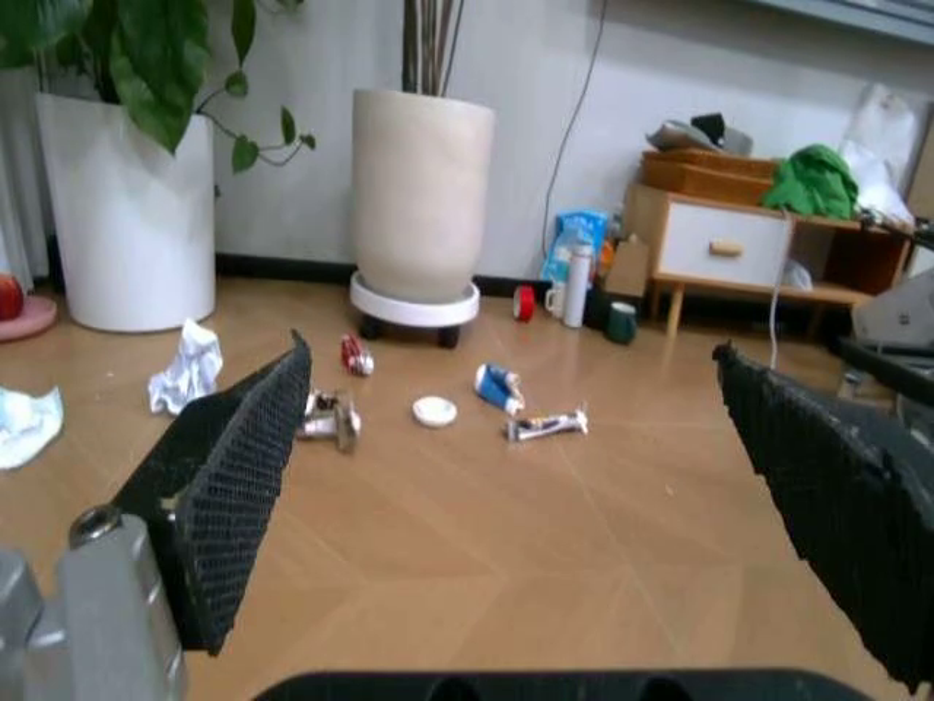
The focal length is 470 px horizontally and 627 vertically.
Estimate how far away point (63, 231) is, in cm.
109.8
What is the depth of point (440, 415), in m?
1.006
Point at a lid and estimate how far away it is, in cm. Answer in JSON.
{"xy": [432, 411], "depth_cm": 101.6}
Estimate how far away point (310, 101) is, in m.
1.574
